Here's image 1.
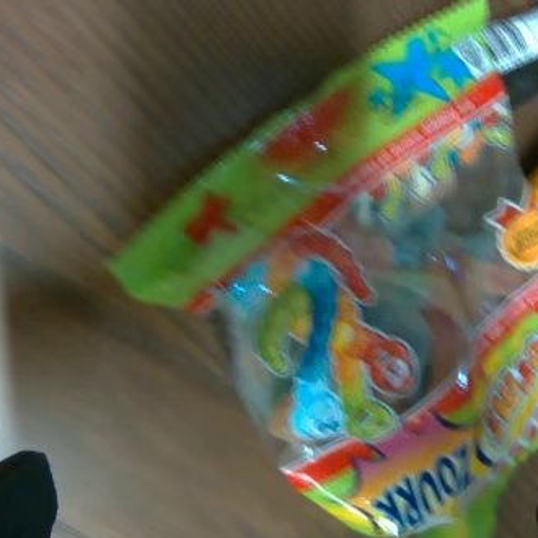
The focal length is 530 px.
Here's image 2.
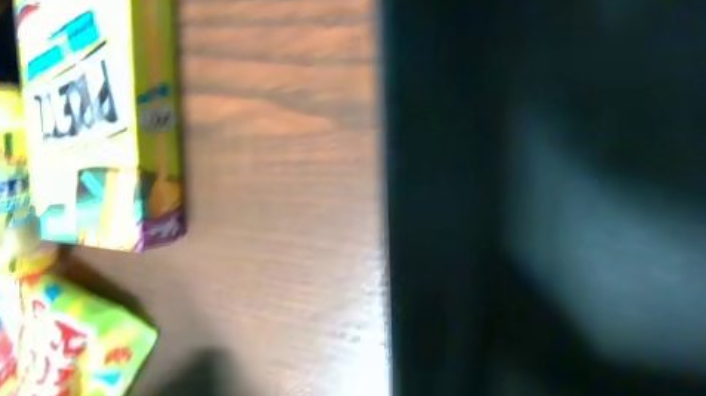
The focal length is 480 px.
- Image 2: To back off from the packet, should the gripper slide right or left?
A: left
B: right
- B: right
